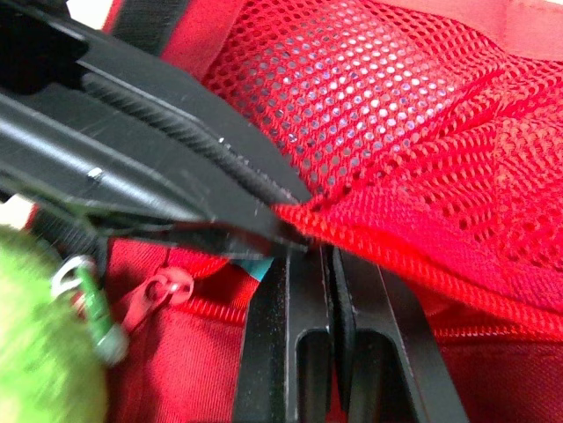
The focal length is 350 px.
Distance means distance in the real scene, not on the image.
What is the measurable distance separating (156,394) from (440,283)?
2.87 inches

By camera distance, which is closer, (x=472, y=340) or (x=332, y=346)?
(x=332, y=346)

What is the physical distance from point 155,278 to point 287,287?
4.2cm

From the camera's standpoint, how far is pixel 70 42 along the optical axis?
67 mm

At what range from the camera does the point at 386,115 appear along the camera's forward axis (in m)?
0.114

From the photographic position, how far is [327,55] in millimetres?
127

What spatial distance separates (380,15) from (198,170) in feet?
0.401

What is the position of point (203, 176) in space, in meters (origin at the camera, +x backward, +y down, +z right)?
(-0.066, -0.007, -0.016)

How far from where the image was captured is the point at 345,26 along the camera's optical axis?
13.6cm

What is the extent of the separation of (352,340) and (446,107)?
0.096 meters

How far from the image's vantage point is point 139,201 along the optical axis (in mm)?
61

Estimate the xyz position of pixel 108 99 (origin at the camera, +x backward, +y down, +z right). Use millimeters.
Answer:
(-68, -23, -35)

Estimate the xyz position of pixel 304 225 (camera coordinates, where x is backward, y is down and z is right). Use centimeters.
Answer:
(-6.8, 0.3, 0.4)

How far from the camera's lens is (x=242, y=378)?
56 mm

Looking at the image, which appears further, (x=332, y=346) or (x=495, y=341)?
(x=495, y=341)

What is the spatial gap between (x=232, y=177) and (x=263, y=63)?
70 mm

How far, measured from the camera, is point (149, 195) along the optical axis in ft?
0.203

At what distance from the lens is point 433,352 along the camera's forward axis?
0.191ft

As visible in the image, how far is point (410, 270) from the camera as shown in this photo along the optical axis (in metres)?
0.071

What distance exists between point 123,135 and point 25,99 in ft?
0.060
